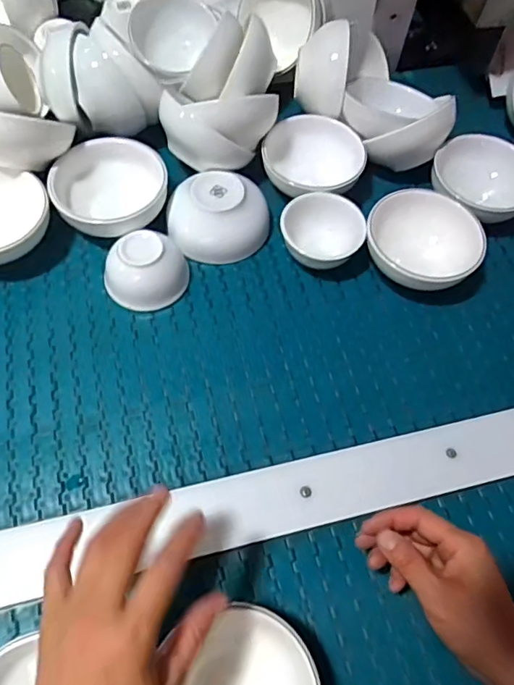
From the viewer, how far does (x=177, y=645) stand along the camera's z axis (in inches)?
11.77

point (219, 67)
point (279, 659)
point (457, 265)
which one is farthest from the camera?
point (219, 67)

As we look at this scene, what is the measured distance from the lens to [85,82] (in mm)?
571

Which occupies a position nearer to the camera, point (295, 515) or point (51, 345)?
point (295, 515)

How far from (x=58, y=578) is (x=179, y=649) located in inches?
3.18

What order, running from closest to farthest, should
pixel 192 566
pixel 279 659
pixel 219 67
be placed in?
pixel 279 659
pixel 192 566
pixel 219 67

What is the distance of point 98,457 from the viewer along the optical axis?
460 mm

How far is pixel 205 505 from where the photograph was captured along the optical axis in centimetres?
43.9

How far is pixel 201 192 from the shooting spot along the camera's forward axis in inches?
21.46

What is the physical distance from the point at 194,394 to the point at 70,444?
0.382ft

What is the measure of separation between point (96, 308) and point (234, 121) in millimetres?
245

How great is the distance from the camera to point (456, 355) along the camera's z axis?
1.724 feet

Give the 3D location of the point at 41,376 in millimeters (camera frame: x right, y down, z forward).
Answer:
(-200, 32, 492)

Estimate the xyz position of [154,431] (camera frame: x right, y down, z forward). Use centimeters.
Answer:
(-9.2, 7.9, 47.4)

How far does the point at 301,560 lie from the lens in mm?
427

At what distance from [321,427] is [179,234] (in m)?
0.249

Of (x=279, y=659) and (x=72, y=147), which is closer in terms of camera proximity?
(x=279, y=659)

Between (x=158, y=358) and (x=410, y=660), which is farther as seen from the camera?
(x=158, y=358)

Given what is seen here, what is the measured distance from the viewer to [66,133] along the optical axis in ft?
1.810

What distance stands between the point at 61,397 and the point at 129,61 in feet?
1.187

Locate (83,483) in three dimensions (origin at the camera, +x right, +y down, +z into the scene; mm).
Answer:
(-147, 120, 450)

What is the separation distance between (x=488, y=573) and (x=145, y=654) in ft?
0.692

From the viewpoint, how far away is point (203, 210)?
1.798 feet
